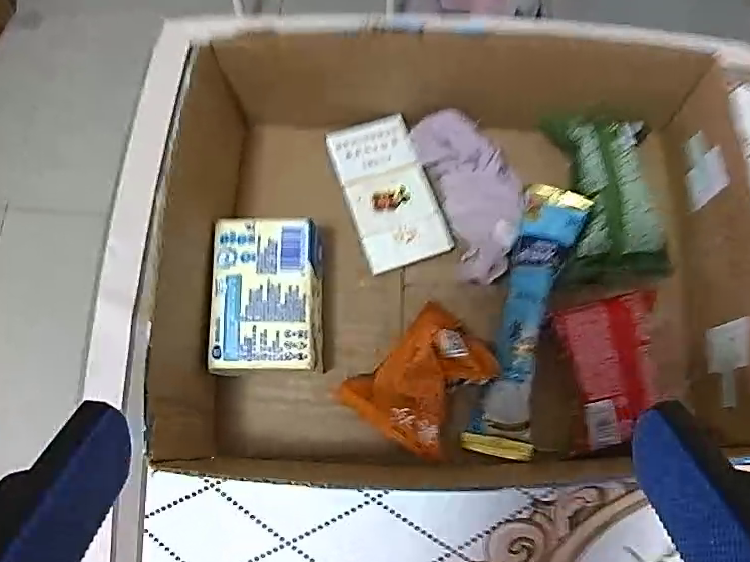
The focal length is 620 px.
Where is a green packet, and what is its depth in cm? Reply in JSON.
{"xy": [622, 241], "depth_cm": 37.3}
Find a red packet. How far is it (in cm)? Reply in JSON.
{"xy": [605, 337], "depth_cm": 35.6}
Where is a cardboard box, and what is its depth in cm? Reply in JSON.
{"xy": [260, 105], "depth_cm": 42.6}
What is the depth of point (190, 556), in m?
0.347
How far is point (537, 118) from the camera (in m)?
0.432
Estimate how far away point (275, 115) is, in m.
0.437
